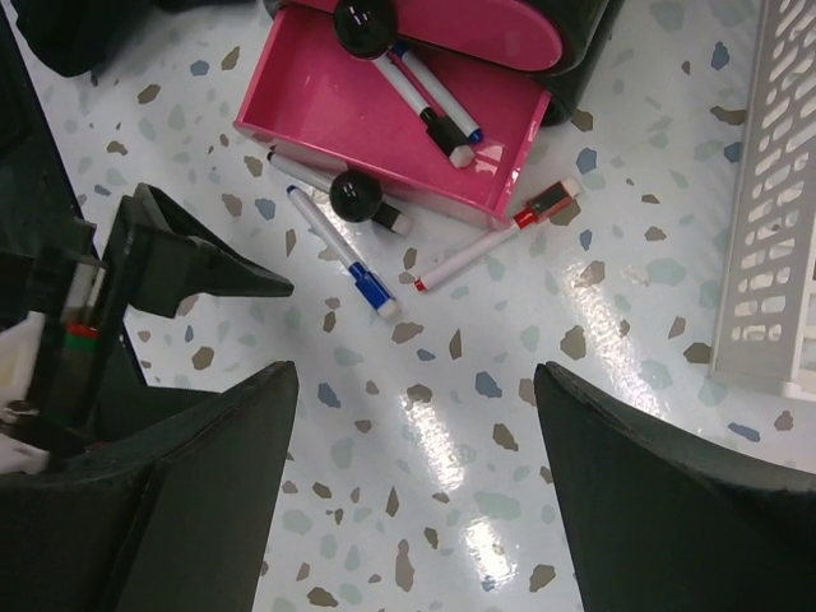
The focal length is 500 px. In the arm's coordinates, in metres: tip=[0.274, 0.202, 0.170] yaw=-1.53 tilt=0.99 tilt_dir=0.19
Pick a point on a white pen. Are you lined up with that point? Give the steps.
White pen: at (460, 115)
Where the gripper would land if it went straight down: (474, 367)
Offset right in the image ~ -0.003 m
Offset up in the image ~ 0.145 m
Image right, in the arm's axes = (cos(yaw), sin(yaw)) = (cos(-1.53), sin(-1.53)) = (0.041, -0.999)
Image up, in the arm's axes = (-sin(yaw), cos(yaw)) = (0.999, 0.041)
Move = offset right * image right + offset up * image up = -0.003 * (0.041, -0.999) + 0.145 * (0.999, 0.041) = (0.145, 0.009) m
Goal = tip + move = (0.274, 0.202) + (0.145, 0.009) = (0.419, 0.211) m
Distance to move = sqrt(0.145**2 + 0.009**2) = 0.145 m
Lined up (within 0.02 m)? 0.145 >= 0.02, so no
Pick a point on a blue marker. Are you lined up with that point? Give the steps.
Blue marker: at (375, 292)
Where the gripper would land if it went straight down: (474, 367)
Offset right in the image ~ -0.059 m
Offset up in the image ~ 0.045 m
Image right, in the arm's axes = (cos(yaw), sin(yaw)) = (cos(-1.53), sin(-1.53)) = (0.041, -0.999)
Image up, in the arm's axes = (-sin(yaw), cos(yaw)) = (0.999, 0.041)
Move = offset right * image right + offset up * image up = -0.059 * (0.041, -0.999) + 0.045 * (0.999, 0.041) = (0.043, 0.061) m
Goal = tip + move = (0.274, 0.202) + (0.043, 0.061) = (0.317, 0.263) m
Distance to move = sqrt(0.043**2 + 0.061**2) = 0.075 m
Lined up (within 0.02 m)? 0.075 >= 0.02, so no
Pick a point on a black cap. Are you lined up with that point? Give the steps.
Black cap: at (364, 22)
Where the gripper would land if it went straight down: (474, 367)
Offset right in the image ~ -0.037 m
Offset up in the image ~ 0.156 m
Image right, in the arm's axes = (cos(yaw), sin(yaw)) = (cos(-1.53), sin(-1.53)) = (0.041, -0.999)
Image up, in the arm's axes = (-sin(yaw), cos(yaw)) = (0.999, 0.041)
Move = offset right * image right + offset up * image up = -0.037 * (0.041, -0.999) + 0.156 * (0.999, 0.041) = (0.154, 0.043) m
Goal = tip + move = (0.274, 0.202) + (0.154, 0.043) = (0.428, 0.245) m
Distance to move = sqrt(0.154**2 + 0.043**2) = 0.160 m
Lined up (within 0.02 m)? 0.160 >= 0.02, so no
